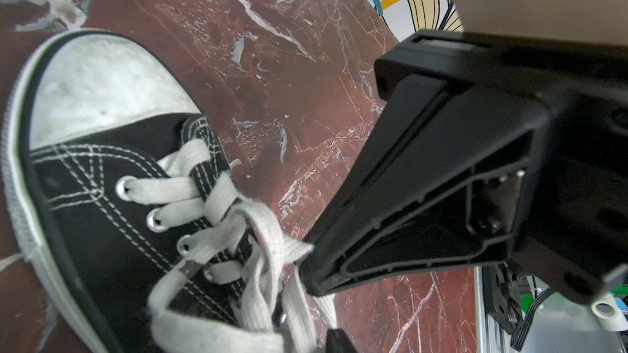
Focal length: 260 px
Input: If the gripper pulled the sneaker sideways toward itself, which way would the sneaker slide, left or right, from the camera's view?
Output: right
Input: Seen from the camera, to align the gripper with the sneaker, should I move the sneaker left or right?
Output: right
Input: If a gradient fades the image to black at its top edge, which of the scuffed white toe cap located at (x=104, y=85) or the sneaker would be dimmed more?
Output: the scuffed white toe cap
Input: The scuffed white toe cap located at (x=104, y=85) sits toward which compass direction, east or west, if this photo was taken with the camera level and looking north?
Output: west
